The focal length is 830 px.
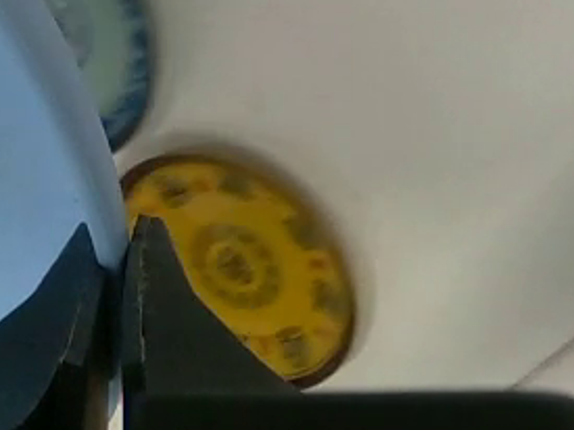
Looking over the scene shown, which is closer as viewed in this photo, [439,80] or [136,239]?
[136,239]

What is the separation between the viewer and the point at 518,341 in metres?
0.41

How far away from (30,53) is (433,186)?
0.29 m

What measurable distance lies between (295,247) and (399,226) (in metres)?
0.06

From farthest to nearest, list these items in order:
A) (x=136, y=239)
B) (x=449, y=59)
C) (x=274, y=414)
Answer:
(x=449, y=59)
(x=136, y=239)
(x=274, y=414)

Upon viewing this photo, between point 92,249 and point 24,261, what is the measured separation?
49mm

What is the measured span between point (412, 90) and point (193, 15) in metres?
0.11

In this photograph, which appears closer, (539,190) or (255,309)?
(539,190)

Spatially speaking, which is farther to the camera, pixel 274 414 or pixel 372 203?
pixel 372 203

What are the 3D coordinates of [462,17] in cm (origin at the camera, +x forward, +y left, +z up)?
(34.1, -7.0, 8.0)

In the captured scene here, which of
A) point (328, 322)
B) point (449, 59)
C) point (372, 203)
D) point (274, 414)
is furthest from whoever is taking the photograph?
point (328, 322)

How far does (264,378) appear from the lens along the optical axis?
0.262 feet

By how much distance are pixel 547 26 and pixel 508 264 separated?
0.11m

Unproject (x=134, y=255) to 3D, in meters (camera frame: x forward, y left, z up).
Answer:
(0.121, 0.022, -0.006)

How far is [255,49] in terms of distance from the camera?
383 mm

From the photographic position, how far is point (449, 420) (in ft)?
0.12

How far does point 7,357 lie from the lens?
83 mm

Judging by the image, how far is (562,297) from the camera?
15.26 inches

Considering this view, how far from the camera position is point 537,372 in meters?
0.41

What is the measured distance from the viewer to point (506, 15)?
1.096 feet

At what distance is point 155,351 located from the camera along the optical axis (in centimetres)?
8.6

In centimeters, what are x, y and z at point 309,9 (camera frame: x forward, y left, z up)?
(36.3, -1.0, 9.1)

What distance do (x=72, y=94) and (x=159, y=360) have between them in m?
0.05
